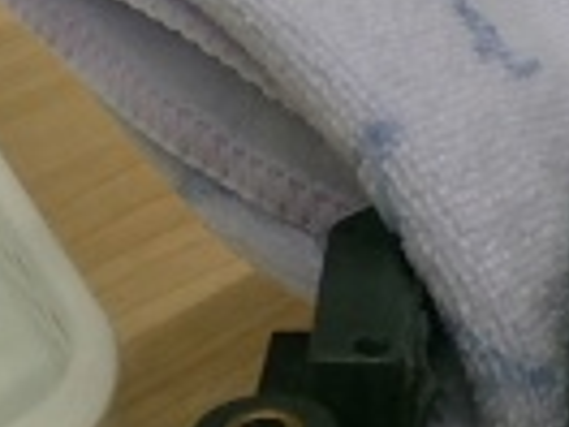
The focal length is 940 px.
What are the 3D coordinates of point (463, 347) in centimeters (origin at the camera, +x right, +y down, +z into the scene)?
(1.7, 1.2, 8.6)

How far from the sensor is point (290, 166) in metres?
0.107

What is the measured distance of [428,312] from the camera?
8.8 centimetres

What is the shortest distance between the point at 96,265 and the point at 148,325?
0.024 meters

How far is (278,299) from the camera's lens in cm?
24.8

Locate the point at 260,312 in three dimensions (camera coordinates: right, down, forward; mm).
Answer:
(-5, 26, 246)

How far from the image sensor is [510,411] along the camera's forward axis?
3.31 inches

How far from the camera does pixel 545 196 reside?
8.9 centimetres

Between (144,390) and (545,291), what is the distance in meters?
0.165

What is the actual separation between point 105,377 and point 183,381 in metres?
0.090

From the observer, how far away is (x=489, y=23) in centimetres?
9.4

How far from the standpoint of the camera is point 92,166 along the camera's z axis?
27.8cm

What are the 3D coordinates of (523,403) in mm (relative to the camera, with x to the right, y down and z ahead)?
(22, 18, 84)

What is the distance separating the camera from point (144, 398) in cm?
23.5

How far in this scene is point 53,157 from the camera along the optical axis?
281 millimetres
